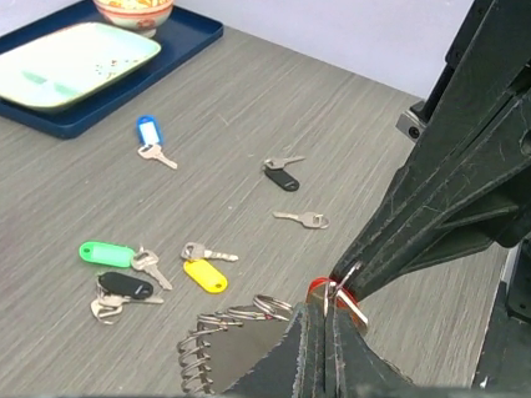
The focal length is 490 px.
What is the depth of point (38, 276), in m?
0.422
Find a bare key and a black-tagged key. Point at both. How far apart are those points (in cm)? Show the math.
Bare key: at (146, 261), depth ≈ 44.9 cm
Black-tagged key: at (117, 283), depth ≈ 42.5 cm
Gap in the image plane ≈ 2.5 cm
Depth gap = 44.9 - 42.5 = 2.4 cm
Straight-line distance = √(gap in the image plane² + depth gap²) = √(2.5² + 2.4²) = 3.5 cm
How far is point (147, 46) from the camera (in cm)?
66.5
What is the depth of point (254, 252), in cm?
48.3
